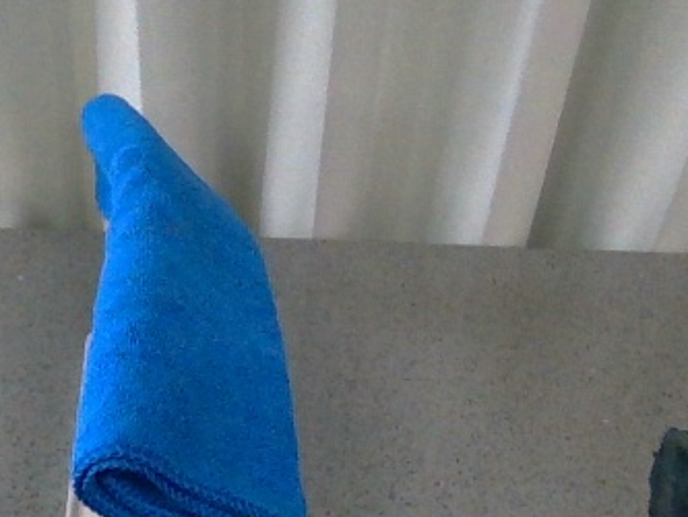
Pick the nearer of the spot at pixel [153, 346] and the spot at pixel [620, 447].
spot at pixel [153, 346]
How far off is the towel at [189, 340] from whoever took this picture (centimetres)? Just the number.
31.5
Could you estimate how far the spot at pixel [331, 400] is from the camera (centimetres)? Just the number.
54.3
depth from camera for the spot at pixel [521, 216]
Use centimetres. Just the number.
77.2
